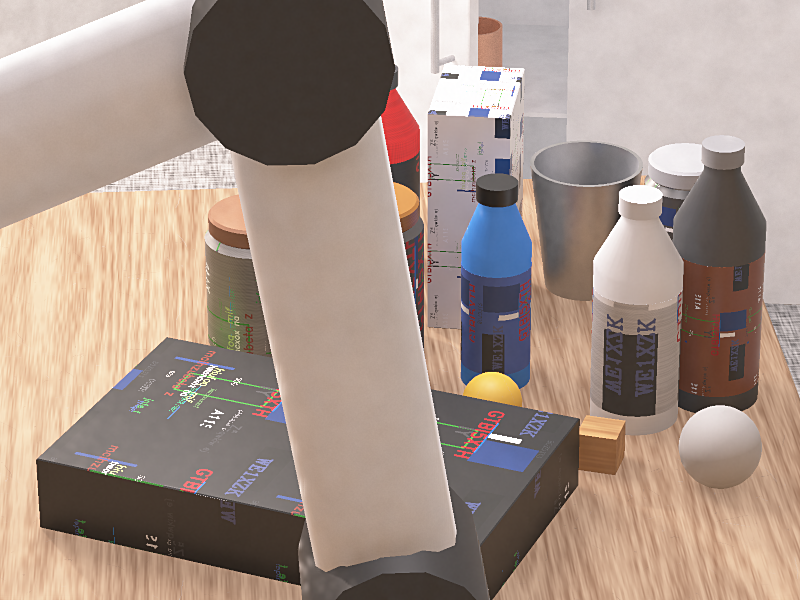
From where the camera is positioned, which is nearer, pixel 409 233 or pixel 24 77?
pixel 24 77

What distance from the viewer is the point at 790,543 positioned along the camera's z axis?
2.13m

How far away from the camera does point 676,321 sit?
2236 millimetres

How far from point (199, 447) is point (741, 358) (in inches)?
15.86

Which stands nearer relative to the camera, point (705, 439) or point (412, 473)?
point (412, 473)

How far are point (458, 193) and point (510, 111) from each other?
2.90 inches

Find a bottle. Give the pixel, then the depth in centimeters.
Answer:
(637, 318), 221.9 centimeters

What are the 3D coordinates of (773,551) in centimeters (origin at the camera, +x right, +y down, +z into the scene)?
(24.7, 16.6, 211.9)

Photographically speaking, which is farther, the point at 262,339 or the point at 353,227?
the point at 262,339

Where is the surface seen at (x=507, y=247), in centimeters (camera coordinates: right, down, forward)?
(7.6, -3.7, 226.9)

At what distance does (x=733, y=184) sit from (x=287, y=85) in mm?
675

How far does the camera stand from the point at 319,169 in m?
1.66

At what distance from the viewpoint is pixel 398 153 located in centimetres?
243.9

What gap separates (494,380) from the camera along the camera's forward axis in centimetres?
224.6

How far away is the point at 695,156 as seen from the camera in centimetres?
239.8

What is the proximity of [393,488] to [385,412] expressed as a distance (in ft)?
0.15

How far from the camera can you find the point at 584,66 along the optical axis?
4.11m

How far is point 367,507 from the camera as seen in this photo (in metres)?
1.75
